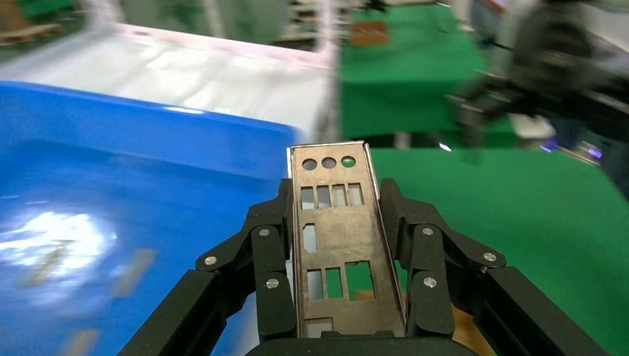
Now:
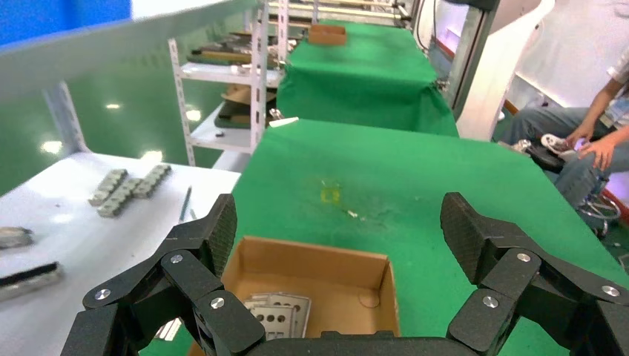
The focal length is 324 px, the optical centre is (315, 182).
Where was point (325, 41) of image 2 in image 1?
[368, 40]
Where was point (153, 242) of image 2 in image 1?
hidden
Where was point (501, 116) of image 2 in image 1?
hidden
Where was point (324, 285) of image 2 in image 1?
hidden
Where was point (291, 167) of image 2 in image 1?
hidden
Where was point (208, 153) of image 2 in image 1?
hidden
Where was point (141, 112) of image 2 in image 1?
hidden
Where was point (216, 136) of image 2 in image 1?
hidden
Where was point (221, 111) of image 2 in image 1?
hidden
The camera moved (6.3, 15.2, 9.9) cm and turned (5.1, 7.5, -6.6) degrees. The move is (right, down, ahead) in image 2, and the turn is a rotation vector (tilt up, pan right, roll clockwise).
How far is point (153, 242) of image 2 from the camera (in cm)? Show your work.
Match in image 1: hidden, so can't triangulate
Depth by eye ≈ 57.5 cm
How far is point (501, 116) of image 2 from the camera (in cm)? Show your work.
Match in image 1: hidden, so can't triangulate
Depth by eye ≈ 302.2 cm
